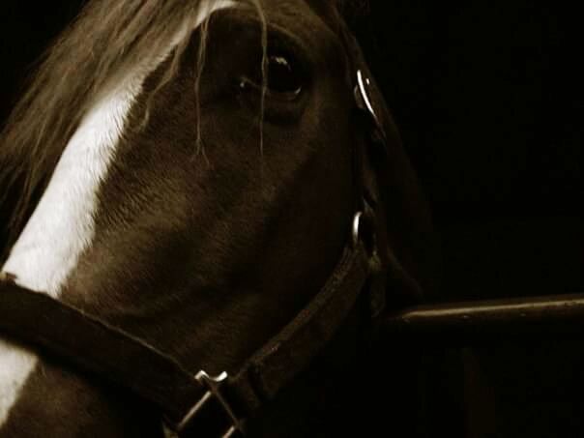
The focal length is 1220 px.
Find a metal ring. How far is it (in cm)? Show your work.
Location: (356, 228)
Edge pixels: (353, 247), (358, 212)
Size in the image = sqrt((358 - 353)^2 + (247 - 212)^2) = 35 px
Real size: about 3.0 cm
Depth = focal length * real size / size in the image = 1220 * 3.0 / 35 = 104.6 cm
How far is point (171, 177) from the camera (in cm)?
92.8
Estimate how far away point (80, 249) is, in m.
0.869
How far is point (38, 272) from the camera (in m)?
0.852
